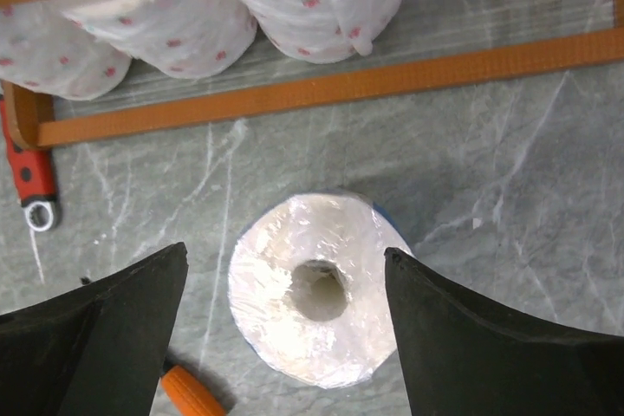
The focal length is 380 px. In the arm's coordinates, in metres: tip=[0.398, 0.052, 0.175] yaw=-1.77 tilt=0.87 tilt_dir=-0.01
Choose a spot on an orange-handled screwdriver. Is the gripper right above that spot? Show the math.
Orange-handled screwdriver: at (181, 385)
Going straight down, the gripper lands at: (310, 237)
Offset right in the image ~ -0.127 m
Offset up in the image ~ -0.138 m
Image right, in the arm's axes = (cos(yaw), sin(yaw)) = (cos(-1.77), sin(-1.77)) = (-0.198, -0.980)
Image up, in the arm's axes = (-sin(yaw), cos(yaw)) = (0.980, -0.198)
Move = offset right * image right + offset up * image up = -0.127 * (-0.198, -0.980) + (-0.138) * (0.980, -0.198) = (-0.110, 0.152) m
Goal = tip + move = (0.398, 0.052) + (-0.110, 0.152) = (0.288, 0.204) m
Distance to move = sqrt((-0.110)**2 + 0.152**2) = 0.188 m
Lined up (within 0.02 m)? 0.188 >= 0.02, so no
